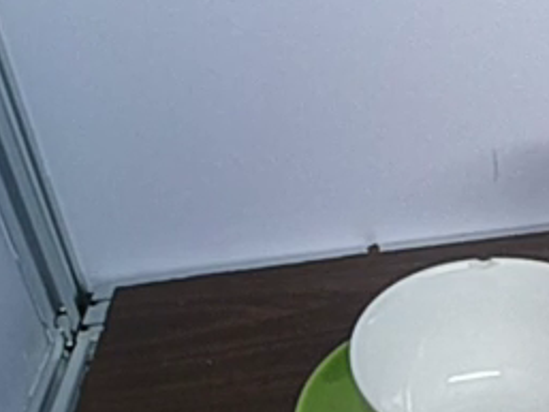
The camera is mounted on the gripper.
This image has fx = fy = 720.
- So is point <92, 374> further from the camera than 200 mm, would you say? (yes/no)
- Yes
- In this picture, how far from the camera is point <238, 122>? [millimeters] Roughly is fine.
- 461 mm
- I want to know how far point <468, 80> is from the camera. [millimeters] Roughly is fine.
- 449 mm
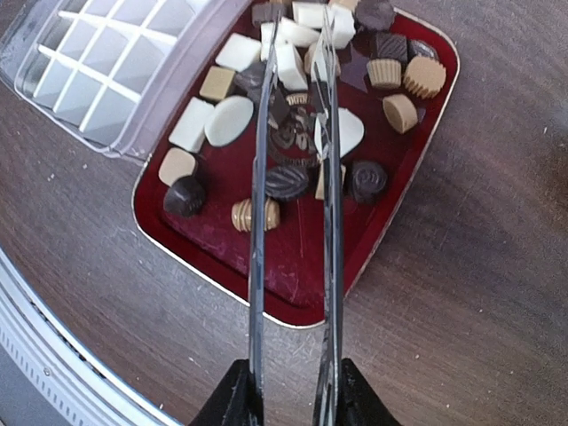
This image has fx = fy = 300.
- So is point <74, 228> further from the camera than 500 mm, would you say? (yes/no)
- No
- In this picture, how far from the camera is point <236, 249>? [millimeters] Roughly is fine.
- 209 mm
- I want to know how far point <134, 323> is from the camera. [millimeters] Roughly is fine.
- 221 mm
